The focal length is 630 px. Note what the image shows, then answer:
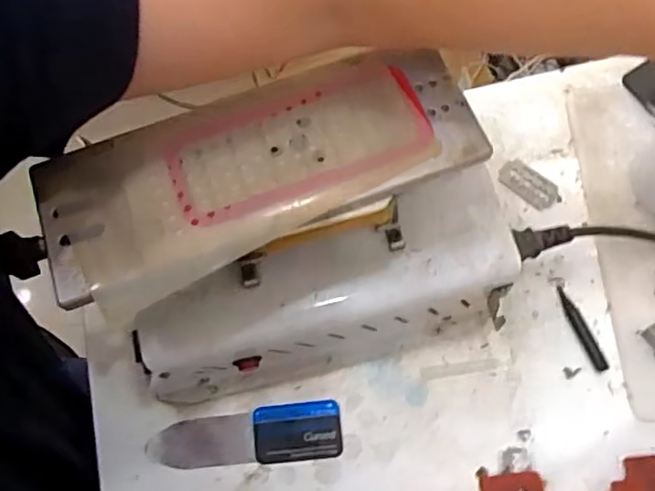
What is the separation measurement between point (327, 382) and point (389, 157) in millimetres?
175

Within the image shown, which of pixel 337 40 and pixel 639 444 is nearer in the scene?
pixel 337 40

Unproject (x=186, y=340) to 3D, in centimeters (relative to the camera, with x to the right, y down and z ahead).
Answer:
(-7.5, 5.0, 33.3)

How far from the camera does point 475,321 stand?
1.353ft

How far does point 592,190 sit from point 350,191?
237 millimetres

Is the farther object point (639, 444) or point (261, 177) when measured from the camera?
point (639, 444)

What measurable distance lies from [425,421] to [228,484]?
129 millimetres

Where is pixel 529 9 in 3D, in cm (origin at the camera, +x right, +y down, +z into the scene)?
(7.6, -8.9, 23.5)

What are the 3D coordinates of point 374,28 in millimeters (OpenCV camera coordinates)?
(19, -89, 258)

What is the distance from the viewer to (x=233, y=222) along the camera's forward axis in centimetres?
28.1

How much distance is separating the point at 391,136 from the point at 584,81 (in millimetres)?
254

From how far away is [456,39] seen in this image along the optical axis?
262mm

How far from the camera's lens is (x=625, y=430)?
1.268 ft

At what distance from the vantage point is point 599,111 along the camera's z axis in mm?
454

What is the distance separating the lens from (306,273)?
33.6 cm

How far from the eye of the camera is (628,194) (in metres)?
0.433

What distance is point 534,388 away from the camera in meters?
0.399

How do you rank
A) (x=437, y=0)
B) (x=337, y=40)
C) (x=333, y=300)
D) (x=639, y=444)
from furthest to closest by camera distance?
(x=639, y=444) → (x=333, y=300) → (x=337, y=40) → (x=437, y=0)

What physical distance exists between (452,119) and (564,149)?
19.4 centimetres

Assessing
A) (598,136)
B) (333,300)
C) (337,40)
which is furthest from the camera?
(598,136)

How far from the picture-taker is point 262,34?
0.254m

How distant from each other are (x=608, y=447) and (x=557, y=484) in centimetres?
3.9
